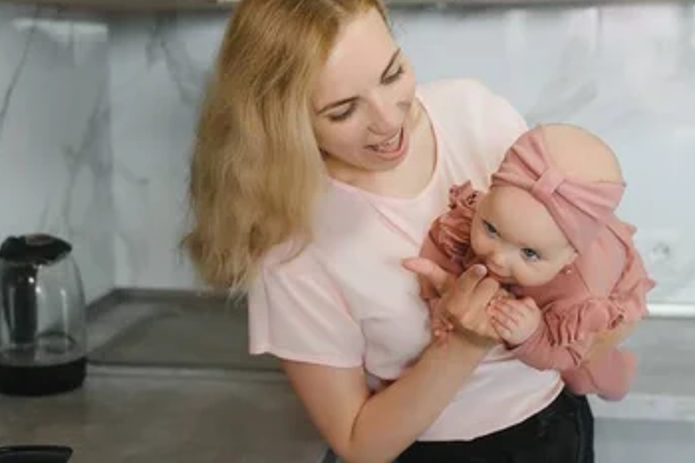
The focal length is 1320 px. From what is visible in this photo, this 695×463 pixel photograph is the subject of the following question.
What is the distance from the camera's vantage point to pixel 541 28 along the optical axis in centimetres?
238

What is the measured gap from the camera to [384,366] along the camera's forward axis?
1.48 m

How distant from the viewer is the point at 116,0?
6.74ft

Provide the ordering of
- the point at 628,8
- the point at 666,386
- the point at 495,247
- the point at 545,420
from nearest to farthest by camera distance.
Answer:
the point at 495,247 → the point at 545,420 → the point at 666,386 → the point at 628,8

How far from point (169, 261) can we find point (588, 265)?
137cm

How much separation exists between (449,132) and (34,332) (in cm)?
77

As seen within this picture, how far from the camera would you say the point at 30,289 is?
1926 millimetres

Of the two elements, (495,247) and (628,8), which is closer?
(495,247)

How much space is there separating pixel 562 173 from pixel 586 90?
3.91 ft

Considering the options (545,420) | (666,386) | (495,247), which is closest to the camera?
(495,247)

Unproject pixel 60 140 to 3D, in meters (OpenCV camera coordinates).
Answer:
(-0.50, -0.16, 2.28)

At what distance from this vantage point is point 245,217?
1337 millimetres

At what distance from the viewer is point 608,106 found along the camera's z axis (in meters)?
2.39

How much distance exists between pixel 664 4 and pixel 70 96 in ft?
3.45

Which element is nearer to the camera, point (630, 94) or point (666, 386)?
point (666, 386)

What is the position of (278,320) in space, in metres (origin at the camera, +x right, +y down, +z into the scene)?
(-0.07, 0.10, 1.41)

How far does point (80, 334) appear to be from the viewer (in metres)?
1.98

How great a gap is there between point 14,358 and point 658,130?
1203 mm

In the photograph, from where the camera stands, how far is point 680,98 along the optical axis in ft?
7.79

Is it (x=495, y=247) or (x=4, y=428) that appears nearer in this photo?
(x=495, y=247)

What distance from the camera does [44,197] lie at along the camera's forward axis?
7.24ft

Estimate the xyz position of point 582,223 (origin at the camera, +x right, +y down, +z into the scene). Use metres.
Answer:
(0.22, -0.01, 1.24)

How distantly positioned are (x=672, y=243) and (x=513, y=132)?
0.95 metres
